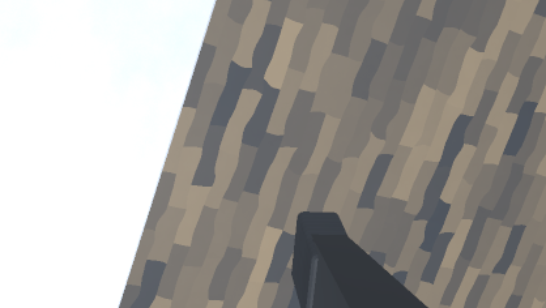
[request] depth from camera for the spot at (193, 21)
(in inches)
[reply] 17.8 in
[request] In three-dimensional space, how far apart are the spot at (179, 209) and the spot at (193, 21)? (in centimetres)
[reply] 92.7 cm
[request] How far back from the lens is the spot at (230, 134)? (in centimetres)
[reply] 133.1 cm
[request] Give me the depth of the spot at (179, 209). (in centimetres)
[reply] 134.4 cm
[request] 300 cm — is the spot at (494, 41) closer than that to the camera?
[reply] yes
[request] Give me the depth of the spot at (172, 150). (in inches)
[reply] 50.9 in
